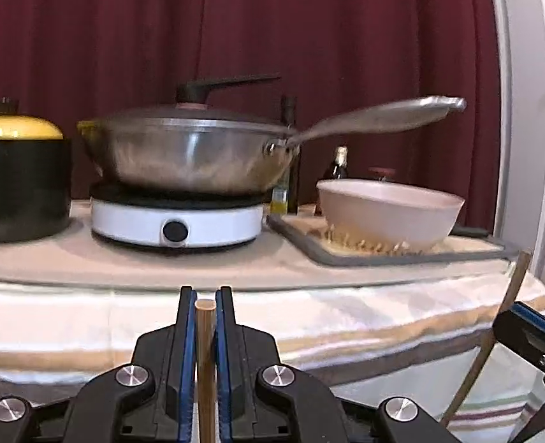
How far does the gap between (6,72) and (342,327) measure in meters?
0.84

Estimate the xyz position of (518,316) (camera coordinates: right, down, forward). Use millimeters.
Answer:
(135, 51, 178)

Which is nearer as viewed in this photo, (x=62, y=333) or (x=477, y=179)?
(x=62, y=333)

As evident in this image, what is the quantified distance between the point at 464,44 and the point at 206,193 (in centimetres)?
76.6

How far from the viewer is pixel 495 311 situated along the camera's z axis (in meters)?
0.47

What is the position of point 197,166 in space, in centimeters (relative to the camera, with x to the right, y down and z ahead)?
(-8.5, -6.3, 44.2)

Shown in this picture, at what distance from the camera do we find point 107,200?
1.532ft

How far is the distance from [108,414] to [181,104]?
20.98 inches

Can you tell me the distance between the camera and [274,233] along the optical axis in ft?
2.10

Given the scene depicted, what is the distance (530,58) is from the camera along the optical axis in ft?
2.79

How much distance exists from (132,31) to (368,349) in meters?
0.77

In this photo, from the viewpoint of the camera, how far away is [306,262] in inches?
20.34

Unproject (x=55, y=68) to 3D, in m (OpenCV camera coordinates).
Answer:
(-0.471, -0.341, 0.727)

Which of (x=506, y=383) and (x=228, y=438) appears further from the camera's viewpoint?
(x=506, y=383)

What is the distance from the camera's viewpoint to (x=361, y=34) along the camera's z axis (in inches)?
34.65

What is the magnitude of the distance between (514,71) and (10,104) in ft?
3.96

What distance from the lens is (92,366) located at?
1.084 feet

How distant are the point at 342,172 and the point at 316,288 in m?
0.42

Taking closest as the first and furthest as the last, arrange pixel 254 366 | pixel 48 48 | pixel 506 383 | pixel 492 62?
pixel 254 366, pixel 506 383, pixel 48 48, pixel 492 62

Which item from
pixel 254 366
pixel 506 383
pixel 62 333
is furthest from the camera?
pixel 506 383

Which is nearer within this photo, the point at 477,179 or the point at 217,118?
the point at 217,118

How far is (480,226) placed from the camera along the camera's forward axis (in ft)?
3.05

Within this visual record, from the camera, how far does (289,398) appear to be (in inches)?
2.97
